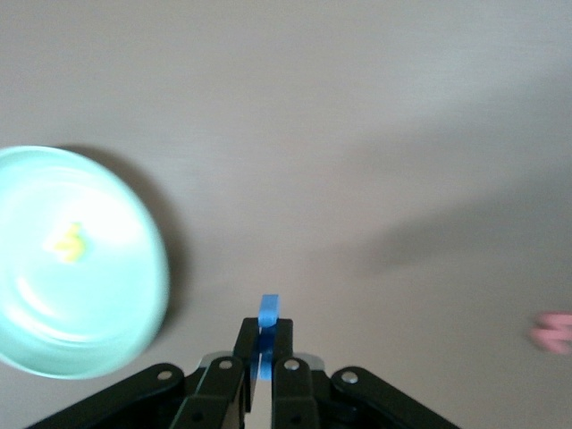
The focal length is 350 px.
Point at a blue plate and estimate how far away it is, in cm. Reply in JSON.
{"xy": [84, 272], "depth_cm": 30.3}
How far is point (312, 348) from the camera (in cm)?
30.3
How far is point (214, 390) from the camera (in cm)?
10.1
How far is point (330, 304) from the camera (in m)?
0.29
